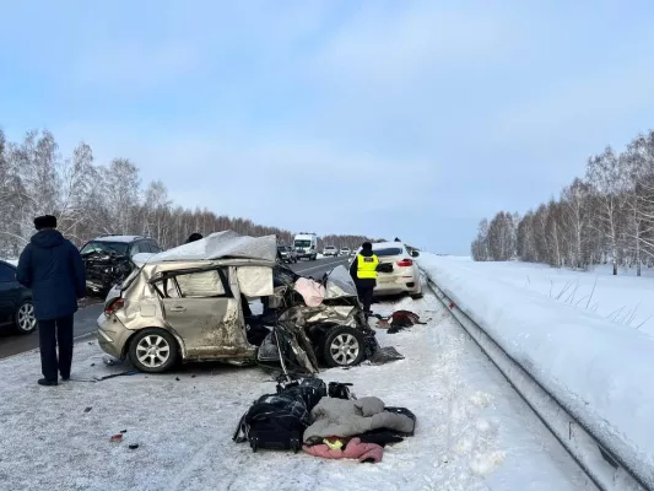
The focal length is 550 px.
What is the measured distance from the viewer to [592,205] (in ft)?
220

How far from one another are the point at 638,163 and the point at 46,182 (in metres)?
56.0

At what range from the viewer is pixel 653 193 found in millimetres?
51450

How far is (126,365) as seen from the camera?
25.2 ft

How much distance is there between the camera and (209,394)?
633 cm

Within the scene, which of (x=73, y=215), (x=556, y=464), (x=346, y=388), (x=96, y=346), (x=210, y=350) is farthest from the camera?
(x=73, y=215)

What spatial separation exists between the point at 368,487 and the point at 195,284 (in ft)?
13.9

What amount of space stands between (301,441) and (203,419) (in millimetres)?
1334

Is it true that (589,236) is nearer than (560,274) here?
No

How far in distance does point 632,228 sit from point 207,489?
63.3 metres

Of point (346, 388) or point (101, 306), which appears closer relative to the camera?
point (346, 388)

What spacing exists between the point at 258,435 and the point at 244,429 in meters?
0.26

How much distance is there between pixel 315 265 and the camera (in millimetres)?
41186

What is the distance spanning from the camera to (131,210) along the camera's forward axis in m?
62.8

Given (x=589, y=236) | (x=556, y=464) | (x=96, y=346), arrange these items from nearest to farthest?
(x=556, y=464)
(x=96, y=346)
(x=589, y=236)

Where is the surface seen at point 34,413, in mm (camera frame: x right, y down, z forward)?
(-3023, 1735, 5476)

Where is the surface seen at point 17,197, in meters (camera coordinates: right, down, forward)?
(-27.78, -4.35, 47.43)

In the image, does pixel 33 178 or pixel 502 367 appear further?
pixel 33 178

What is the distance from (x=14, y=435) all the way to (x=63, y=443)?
1.89ft

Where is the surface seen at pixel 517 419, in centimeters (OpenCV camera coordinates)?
(155, 142, 459)

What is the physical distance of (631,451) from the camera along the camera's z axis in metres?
2.51

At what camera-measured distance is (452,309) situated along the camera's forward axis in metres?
11.1

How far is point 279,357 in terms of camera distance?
7.23 m
